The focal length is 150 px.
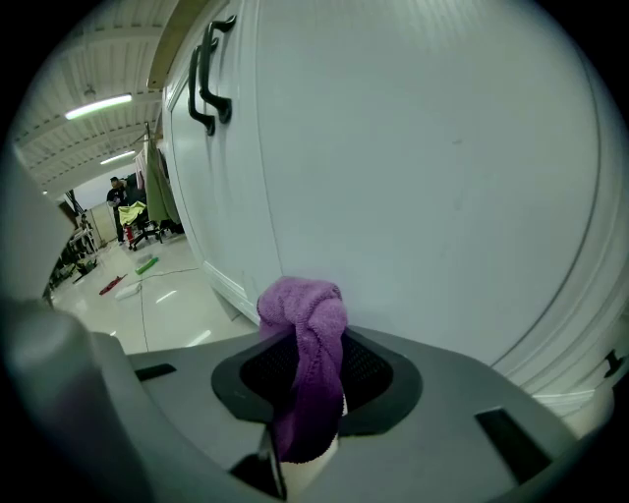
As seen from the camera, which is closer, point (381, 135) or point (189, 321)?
point (381, 135)

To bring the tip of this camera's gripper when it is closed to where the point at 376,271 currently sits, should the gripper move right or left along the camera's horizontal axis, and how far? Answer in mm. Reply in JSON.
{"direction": "right", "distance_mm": 39}

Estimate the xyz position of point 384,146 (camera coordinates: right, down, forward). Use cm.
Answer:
(2.7, -4.3, 5.0)

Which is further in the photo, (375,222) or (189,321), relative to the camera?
(189,321)

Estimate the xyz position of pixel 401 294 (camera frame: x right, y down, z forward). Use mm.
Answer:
(46, 23, 74)

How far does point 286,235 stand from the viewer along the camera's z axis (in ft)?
0.339

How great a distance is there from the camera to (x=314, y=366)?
0.274 feet

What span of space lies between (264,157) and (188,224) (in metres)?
0.315

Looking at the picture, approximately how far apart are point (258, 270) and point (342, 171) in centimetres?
12.4

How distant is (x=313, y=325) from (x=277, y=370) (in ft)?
0.113

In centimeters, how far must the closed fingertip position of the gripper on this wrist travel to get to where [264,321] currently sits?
3.4

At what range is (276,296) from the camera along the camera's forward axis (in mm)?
109

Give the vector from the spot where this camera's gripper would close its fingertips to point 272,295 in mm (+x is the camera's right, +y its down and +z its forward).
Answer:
(-27, -20, 4)

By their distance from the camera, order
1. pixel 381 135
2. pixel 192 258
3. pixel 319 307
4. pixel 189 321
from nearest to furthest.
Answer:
pixel 381 135, pixel 319 307, pixel 189 321, pixel 192 258

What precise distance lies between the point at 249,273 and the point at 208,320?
1.599 ft

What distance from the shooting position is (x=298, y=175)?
77mm

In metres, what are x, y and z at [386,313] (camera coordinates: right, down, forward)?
(0.044, 0.038, 0.085)

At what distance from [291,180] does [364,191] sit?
0.043m

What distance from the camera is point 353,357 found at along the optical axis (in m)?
0.078

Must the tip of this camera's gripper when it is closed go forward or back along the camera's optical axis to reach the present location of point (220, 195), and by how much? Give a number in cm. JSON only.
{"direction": "forward", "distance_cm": 2.5}

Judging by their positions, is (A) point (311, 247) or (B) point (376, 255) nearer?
(B) point (376, 255)

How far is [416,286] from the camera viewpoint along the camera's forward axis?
6.7 cm

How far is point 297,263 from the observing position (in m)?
0.110

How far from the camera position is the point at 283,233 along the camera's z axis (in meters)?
0.104

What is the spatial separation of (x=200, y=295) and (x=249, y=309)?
0.557 m

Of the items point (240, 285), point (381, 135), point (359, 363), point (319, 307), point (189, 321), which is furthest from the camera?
point (189, 321)

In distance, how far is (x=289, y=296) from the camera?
0.105 m
